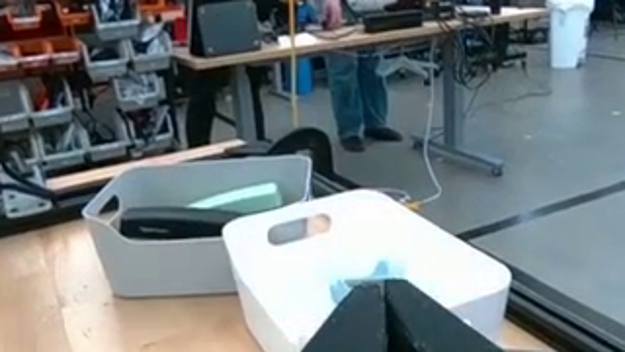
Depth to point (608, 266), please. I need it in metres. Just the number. 2.151
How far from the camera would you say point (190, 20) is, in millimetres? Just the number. 2333
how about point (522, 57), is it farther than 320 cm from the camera yep
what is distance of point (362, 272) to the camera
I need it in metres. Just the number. 0.525
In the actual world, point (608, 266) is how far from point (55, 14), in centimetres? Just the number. 207.9
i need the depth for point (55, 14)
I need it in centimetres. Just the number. 218.5
